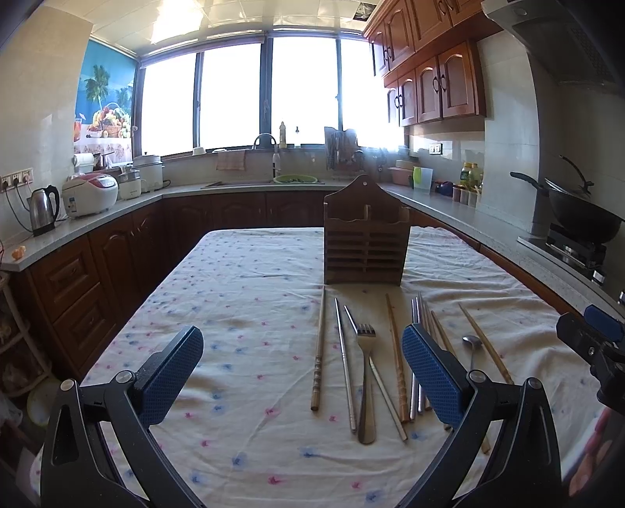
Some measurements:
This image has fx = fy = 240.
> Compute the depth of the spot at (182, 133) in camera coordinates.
1.849m.
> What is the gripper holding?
The gripper isn't holding anything.
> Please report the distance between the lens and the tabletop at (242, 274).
0.445m.
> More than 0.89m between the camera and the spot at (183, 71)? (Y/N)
Y.
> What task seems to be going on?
Sorting utensils into a holder
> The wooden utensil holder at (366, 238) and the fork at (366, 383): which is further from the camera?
The wooden utensil holder.
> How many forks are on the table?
There is one fork on the table.
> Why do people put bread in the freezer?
Freezing bread keeps it from going stale or moldy for longer.
